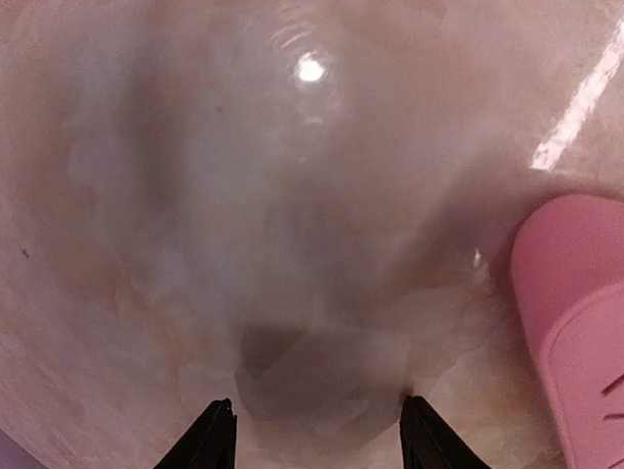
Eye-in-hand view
The range from the camera to the surface at (517, 448) is 10.0cm.
The range from the camera to the surface at (209, 29) is 6.4cm.
The range from the camera to the surface at (469, 197) is 7.0cm.
The range from the camera to the surface at (240, 260) is 8.5cm.
The range from the camera to the surface at (233, 406) is 10.9cm.
The range from the camera to the surface at (415, 170) is 7.0cm.
The scene depth at the surface at (313, 190) is 7.5cm.
A straight line from the surface at (469, 197) to the surface at (517, 448) would be 10.0cm long.
